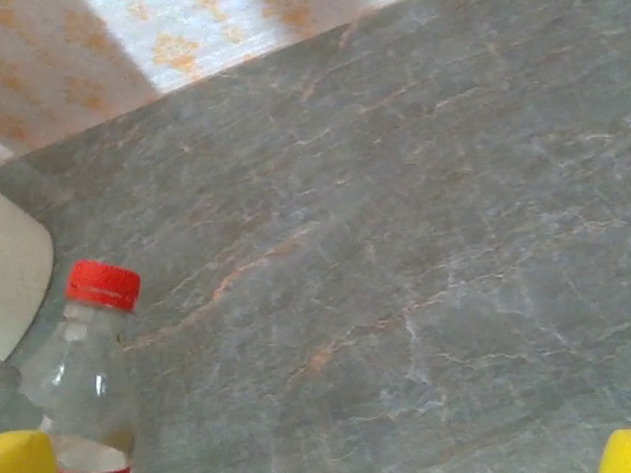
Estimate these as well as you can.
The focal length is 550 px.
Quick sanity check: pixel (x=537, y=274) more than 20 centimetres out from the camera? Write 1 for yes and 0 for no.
1
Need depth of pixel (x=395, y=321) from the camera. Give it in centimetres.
33 centimetres
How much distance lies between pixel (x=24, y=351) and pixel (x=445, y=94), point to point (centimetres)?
43 centimetres
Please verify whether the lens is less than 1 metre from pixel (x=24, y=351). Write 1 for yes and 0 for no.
1
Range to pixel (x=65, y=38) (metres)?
0.59 metres
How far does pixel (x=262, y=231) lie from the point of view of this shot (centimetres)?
43 centimetres
